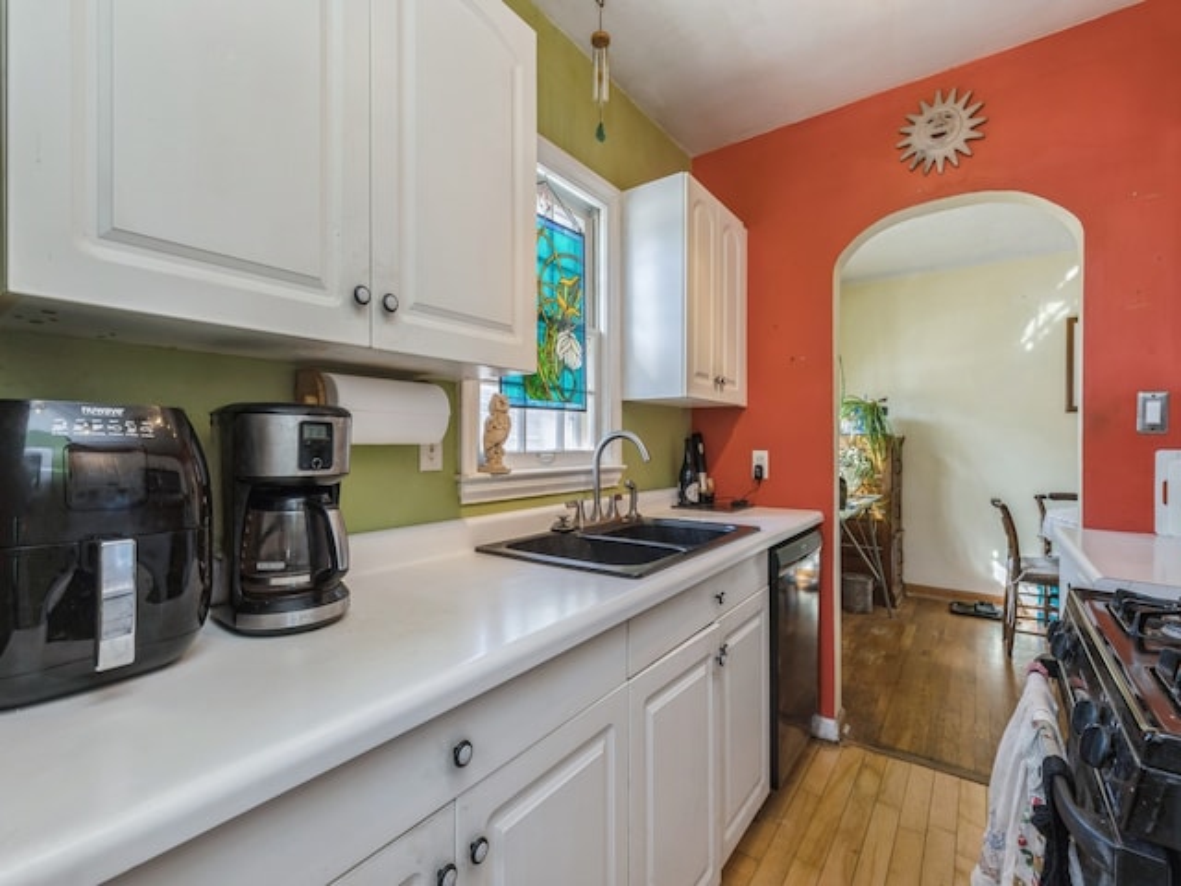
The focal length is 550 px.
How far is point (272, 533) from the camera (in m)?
0.851
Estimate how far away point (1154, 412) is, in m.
1.708
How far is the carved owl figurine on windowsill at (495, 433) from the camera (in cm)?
157.7
